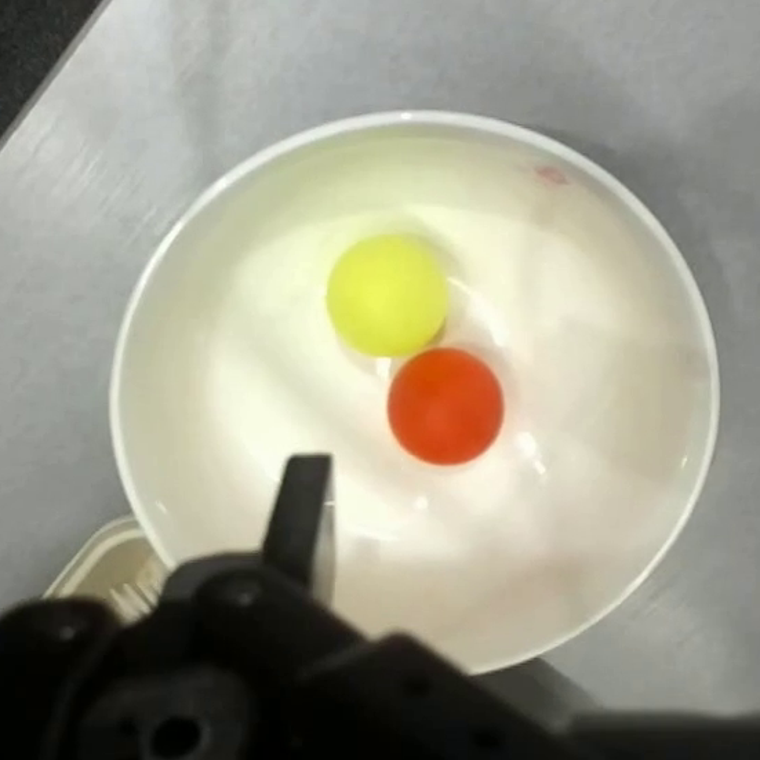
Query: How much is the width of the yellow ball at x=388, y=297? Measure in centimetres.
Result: Roughly 3.9 cm
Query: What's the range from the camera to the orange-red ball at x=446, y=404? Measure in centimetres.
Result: Roughly 32.8 cm
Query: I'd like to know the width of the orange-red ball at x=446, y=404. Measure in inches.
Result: Roughly 1.5 in
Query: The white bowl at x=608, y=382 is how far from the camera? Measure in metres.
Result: Roughly 0.333 m
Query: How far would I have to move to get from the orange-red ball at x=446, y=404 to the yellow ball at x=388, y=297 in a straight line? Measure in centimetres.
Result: Roughly 4.1 cm
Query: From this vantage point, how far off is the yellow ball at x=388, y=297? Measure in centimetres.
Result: Roughly 31.6 cm
